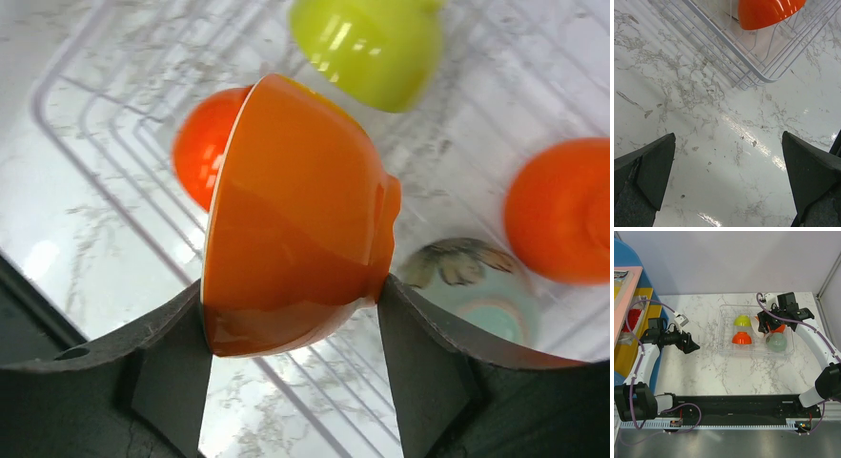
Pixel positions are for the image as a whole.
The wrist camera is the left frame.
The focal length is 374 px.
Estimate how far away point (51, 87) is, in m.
0.385
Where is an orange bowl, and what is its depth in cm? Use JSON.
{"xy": [296, 220], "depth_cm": 10.8}
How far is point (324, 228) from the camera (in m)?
0.111
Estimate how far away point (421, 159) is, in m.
0.324
